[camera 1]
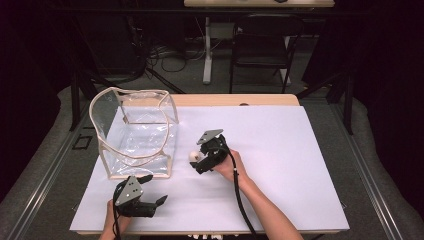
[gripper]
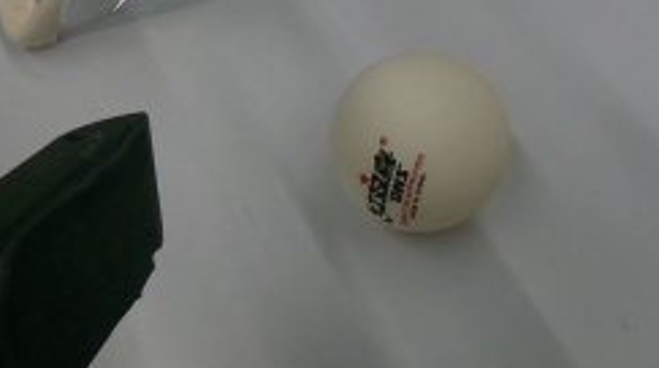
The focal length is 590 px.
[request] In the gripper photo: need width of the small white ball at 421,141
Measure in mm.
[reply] 38
